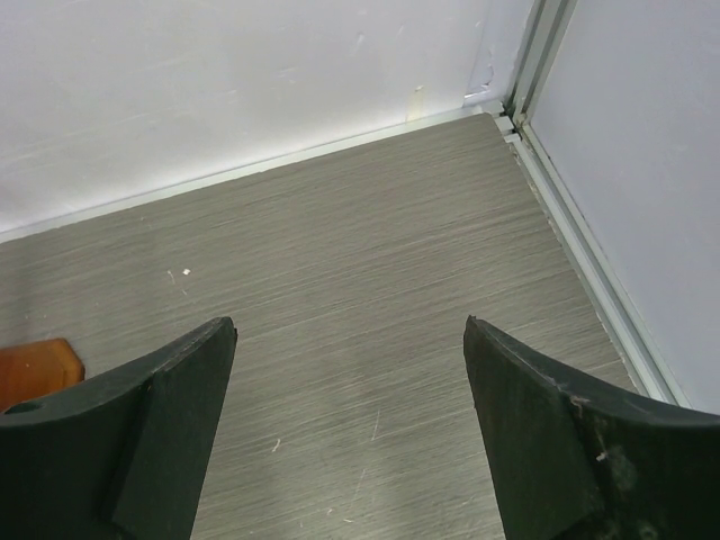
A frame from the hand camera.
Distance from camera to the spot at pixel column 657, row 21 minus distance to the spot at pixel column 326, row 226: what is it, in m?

around -0.141 m

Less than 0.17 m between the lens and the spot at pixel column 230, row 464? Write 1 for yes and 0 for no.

0

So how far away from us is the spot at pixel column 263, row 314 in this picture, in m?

around 0.452 m

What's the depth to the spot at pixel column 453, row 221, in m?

around 0.477 m

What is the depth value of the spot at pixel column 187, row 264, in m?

around 0.482 m

